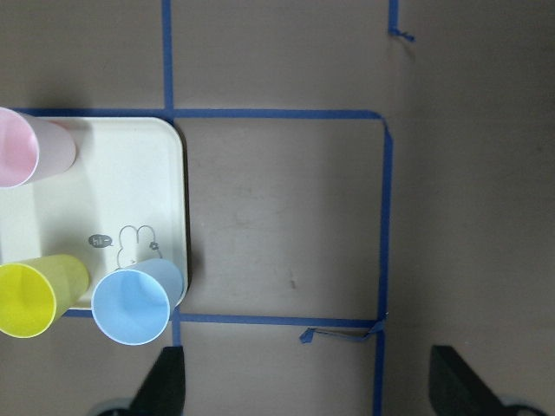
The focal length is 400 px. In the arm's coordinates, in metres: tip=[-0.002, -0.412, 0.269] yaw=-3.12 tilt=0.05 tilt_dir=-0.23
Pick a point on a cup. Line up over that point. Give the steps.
Cup: at (35, 307)
Spot straight below the gripper: (305, 234)
Error right in the image ≈ -0.294 m
Error up in the image ≈ -0.071 m
Image right, in the arm's axes = (cos(yaw), sin(yaw)) = (cos(-3.12), sin(-3.12)) = (-1.000, -0.022)
Image up, in the arm's axes = (-sin(yaw), cos(yaw)) = (0.022, -1.000)
Move = error right · image right + error up · image up = -0.294 · (-1.000, -0.022) + (-0.071) · (0.022, -1.000) = (0.292, 0.077) m
Goal = tip + move = (-0.002, -0.412) + (0.292, 0.077) = (0.290, -0.335) m
Length of the move = √(0.292² + 0.077²) = 0.302 m
Already lined up (within 0.02 m)? 0.302 ≥ 0.02, so no
